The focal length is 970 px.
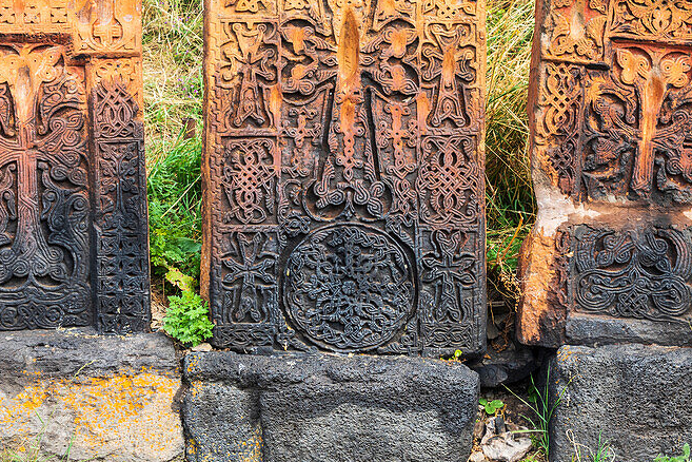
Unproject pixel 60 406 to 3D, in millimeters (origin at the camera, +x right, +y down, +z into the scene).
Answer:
(-817, 501, 2850)

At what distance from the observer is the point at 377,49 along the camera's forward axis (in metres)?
2.78

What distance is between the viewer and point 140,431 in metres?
2.89

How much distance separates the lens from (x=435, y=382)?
289 cm

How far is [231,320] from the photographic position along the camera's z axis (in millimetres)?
2916

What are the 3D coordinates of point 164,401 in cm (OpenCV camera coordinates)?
(-53, 49, 288)

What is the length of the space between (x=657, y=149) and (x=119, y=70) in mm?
1612

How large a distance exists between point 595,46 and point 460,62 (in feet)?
1.34

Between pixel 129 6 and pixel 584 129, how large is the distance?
4.53 feet

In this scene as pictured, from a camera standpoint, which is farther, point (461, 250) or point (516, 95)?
point (516, 95)

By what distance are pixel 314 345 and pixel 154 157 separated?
120 centimetres

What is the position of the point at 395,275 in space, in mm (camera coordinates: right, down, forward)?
(150, 134, 2920)

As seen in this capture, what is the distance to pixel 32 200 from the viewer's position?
2.85 metres

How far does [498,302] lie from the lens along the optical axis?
3226 millimetres

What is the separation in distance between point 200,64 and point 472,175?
1.78m

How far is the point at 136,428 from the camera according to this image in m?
2.88

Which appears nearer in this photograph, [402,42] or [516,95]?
[402,42]

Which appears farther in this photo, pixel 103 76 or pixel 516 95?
pixel 516 95

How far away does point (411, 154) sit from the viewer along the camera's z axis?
2849 mm

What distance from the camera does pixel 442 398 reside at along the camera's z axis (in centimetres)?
290

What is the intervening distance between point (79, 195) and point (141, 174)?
0.61 ft
